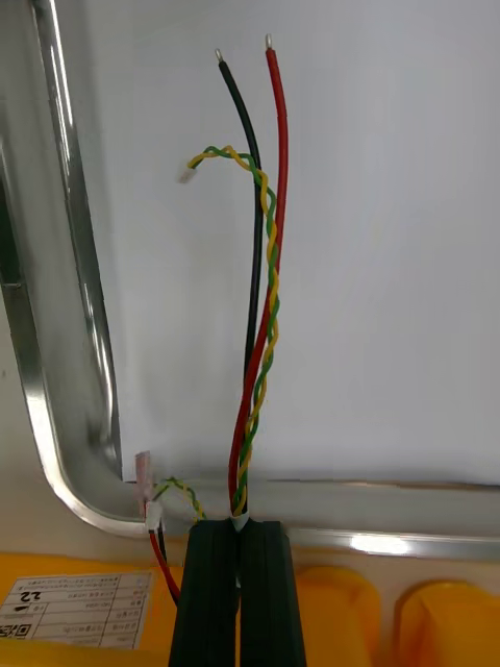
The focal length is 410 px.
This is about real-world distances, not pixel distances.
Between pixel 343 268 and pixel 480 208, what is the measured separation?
0.176ft

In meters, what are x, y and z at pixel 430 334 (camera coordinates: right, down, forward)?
(0.077, 0.000, 0.166)

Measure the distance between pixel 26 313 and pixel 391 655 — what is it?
0.804 ft

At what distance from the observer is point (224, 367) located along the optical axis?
0.182 m

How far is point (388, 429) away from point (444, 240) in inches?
3.24

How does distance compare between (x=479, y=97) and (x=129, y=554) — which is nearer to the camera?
(x=479, y=97)

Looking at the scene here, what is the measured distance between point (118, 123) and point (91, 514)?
0.165m

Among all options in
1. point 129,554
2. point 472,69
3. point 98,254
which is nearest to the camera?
point 472,69

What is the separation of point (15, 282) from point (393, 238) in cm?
14.5

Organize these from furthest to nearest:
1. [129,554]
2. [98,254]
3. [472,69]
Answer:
1. [129,554]
2. [98,254]
3. [472,69]

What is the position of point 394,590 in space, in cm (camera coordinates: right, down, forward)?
(7.9, 13.2, 20.9)

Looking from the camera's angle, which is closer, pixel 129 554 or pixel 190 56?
pixel 190 56

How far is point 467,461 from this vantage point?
0.177 m

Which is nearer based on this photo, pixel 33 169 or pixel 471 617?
pixel 33 169

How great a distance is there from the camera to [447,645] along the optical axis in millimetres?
182

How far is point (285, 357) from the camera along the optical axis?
177 millimetres

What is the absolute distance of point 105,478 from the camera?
0.193 metres

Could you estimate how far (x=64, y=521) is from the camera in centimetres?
22.4

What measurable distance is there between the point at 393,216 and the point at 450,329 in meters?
0.051

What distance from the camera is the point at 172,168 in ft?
0.528

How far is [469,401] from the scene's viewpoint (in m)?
0.171

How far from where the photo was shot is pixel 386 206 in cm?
15.5

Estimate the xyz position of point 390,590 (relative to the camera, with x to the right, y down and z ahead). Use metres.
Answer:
(0.077, 0.132, 0.209)
